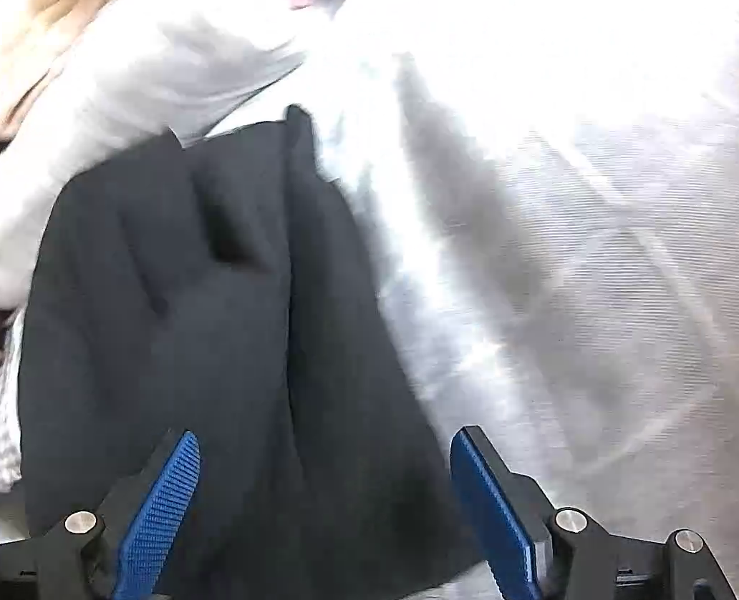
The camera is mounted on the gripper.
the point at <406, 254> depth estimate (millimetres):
233
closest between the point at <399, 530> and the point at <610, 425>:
point at <610, 425>
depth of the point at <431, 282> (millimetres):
215
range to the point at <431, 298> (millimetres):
212
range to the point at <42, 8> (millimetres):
500
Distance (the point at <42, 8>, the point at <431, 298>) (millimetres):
857
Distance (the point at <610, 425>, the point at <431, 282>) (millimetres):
111
